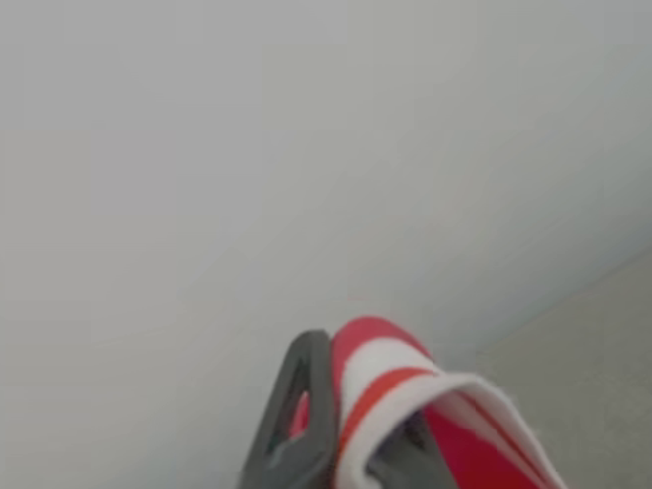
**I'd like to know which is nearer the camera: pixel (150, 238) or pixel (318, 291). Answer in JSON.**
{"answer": "pixel (150, 238)"}

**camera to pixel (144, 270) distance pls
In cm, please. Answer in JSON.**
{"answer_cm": 44.1}

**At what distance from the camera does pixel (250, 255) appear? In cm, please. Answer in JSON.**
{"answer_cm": 46.7}

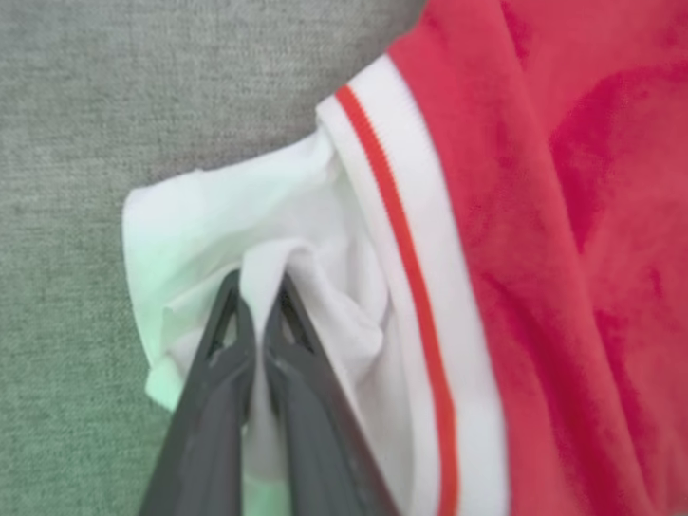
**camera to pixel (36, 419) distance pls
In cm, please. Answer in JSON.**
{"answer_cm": 9.6}

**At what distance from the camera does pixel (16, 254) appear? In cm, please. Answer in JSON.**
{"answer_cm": 9.1}

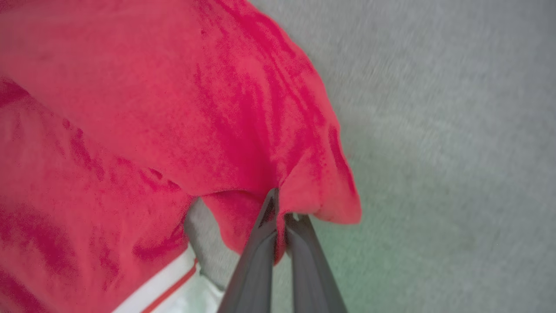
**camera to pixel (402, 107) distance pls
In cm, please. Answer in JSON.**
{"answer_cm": 13.2}

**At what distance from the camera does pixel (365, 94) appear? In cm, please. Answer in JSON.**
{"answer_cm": 13.4}

